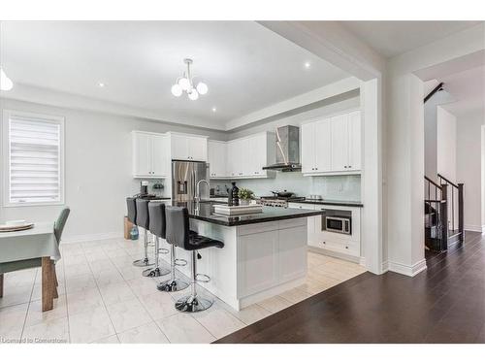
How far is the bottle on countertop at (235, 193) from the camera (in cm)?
270.5
